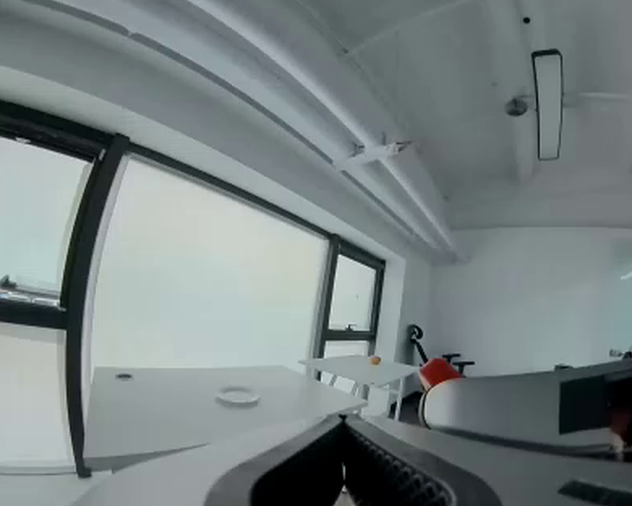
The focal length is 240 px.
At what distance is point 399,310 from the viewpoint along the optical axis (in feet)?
7.819

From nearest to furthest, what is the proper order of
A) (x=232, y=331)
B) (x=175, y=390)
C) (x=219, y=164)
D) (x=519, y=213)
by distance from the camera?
(x=175, y=390), (x=219, y=164), (x=232, y=331), (x=519, y=213)

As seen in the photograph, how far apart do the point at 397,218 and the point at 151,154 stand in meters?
1.847

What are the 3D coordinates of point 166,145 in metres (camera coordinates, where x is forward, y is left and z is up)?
(1.110, 0.736, 0.546)

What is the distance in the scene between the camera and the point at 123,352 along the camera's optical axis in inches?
40.20

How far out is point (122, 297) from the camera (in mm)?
1061

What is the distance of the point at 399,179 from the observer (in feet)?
4.910

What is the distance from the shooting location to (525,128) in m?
1.852

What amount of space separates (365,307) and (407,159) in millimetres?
1582

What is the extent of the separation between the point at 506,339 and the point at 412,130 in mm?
2697

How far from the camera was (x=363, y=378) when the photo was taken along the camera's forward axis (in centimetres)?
122.5

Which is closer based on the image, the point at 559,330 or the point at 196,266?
the point at 196,266

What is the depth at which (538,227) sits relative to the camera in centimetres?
243.1

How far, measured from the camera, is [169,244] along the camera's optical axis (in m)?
1.257

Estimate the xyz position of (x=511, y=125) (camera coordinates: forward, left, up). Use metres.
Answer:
(1.991, -1.943, 1.404)

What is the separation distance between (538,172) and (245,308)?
3718 mm

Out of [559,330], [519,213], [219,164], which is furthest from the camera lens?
[519,213]

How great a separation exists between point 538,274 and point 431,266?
54.91 inches

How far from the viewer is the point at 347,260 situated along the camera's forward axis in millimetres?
2264

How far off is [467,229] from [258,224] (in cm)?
278.8

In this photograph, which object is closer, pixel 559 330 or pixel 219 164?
pixel 219 164

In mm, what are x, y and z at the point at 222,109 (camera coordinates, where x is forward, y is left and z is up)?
(1150, 468, 723)

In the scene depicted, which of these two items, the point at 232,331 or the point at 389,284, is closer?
the point at 232,331
